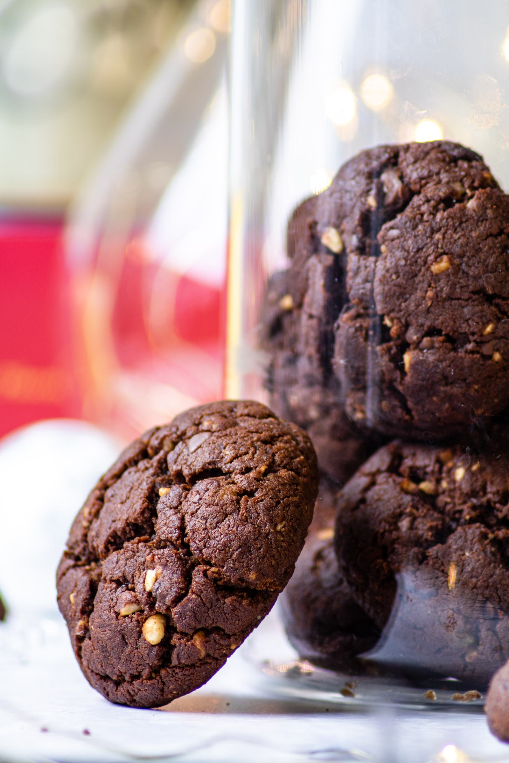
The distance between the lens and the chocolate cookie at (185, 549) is 0.226m.
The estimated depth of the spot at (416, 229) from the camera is 0.232m.
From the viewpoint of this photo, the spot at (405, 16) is 0.248m away.
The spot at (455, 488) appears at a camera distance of 0.233m.
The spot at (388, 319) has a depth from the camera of 0.236m.
